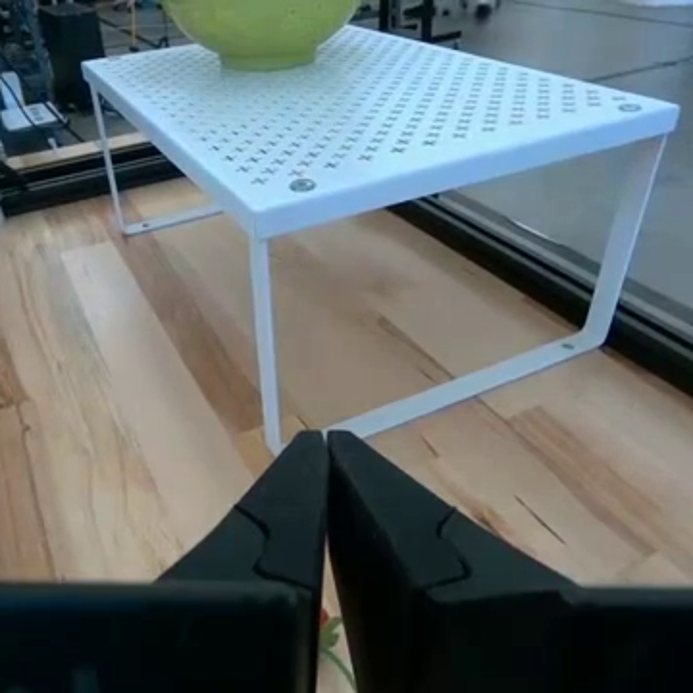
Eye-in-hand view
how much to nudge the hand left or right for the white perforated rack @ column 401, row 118 right by 5.3 cm
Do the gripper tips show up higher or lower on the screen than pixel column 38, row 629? higher
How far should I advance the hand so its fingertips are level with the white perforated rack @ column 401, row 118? 22.7 cm
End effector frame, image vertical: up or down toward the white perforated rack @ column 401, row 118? up
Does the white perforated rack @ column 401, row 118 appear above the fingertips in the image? yes
